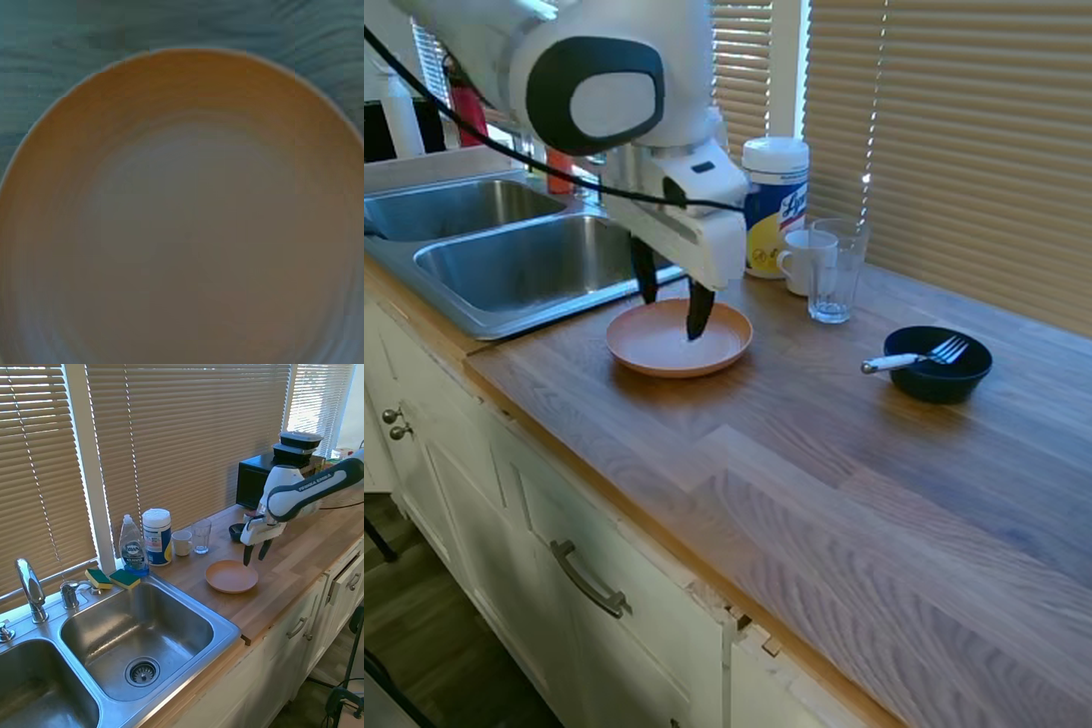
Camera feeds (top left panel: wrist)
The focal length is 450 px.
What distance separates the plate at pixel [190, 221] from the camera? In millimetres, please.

Around 242 millimetres.

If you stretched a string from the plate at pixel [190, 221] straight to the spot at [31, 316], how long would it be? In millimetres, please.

Around 96 millimetres.

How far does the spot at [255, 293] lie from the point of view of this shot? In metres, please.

Around 0.229 metres.

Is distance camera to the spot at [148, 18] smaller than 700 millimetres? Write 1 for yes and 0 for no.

1

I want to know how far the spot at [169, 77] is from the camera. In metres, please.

Around 0.242 metres.

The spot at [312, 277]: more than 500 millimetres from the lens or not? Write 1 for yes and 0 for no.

0

